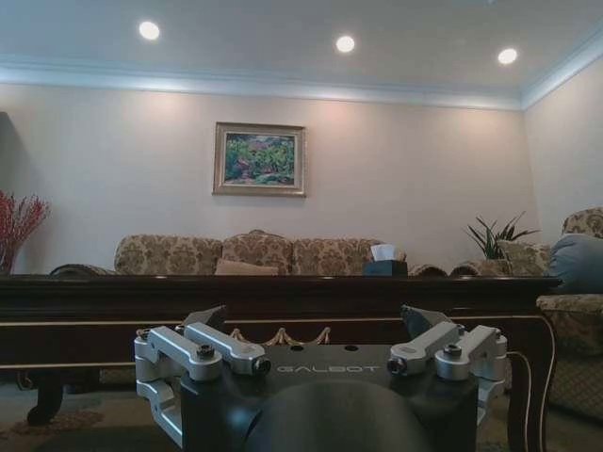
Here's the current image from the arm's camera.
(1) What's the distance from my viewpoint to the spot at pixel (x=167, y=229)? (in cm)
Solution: 310.5 cm.
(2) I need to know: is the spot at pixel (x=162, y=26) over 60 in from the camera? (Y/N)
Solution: Y.
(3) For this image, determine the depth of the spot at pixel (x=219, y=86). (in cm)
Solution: 344.9 cm.
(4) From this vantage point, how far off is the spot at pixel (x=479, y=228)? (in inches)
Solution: 135.8 in.
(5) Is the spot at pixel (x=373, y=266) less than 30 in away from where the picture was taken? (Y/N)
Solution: N.
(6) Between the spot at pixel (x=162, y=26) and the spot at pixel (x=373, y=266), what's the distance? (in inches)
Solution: 105.8 in.
